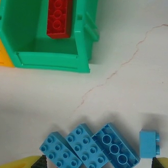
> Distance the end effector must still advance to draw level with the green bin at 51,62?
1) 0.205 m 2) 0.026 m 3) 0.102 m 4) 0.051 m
1
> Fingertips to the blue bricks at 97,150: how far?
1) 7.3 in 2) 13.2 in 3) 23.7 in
1
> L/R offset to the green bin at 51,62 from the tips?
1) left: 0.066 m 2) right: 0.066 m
1
